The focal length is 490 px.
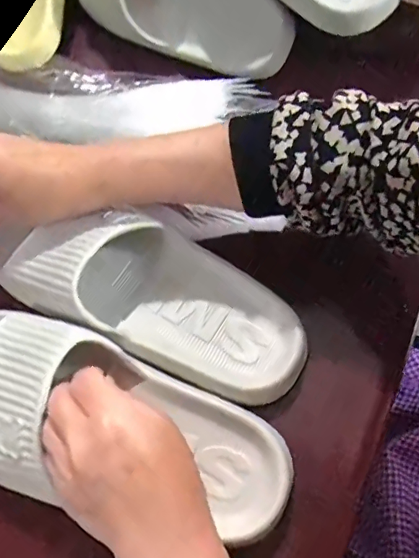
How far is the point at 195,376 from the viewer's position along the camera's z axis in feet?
1.21

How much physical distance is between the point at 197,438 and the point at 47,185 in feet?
0.68

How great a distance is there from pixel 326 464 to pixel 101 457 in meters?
0.37

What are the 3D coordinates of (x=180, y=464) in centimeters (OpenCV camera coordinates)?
(-1.6, 11.1, 30.3)

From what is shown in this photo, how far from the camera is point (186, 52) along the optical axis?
1.681 ft

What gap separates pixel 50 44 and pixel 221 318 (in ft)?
1.18

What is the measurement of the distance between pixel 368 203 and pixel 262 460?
0.619ft

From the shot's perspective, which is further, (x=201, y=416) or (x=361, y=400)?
(x=361, y=400)

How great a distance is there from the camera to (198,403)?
353 millimetres

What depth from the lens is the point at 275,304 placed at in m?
0.38

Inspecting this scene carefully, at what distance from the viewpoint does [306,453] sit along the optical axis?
587 mm

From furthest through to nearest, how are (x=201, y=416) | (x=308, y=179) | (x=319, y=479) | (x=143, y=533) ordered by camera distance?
(x=319, y=479), (x=201, y=416), (x=308, y=179), (x=143, y=533)

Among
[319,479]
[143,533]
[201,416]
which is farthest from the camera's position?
[319,479]

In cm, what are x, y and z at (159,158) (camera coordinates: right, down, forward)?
(-3.5, -8.6, 35.3)

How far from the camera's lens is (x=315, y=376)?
24.10 inches

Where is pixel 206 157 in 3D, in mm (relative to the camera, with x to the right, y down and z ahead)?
(-2, -85, 343)

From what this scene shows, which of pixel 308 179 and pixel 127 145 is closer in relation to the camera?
pixel 308 179

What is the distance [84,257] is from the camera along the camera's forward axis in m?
0.36

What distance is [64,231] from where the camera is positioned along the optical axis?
38.6 cm

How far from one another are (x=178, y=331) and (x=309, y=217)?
13.4 centimetres

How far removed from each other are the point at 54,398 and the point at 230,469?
0.411ft

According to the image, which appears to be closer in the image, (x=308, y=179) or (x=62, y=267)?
(x=308, y=179)

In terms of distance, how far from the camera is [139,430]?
0.970 feet
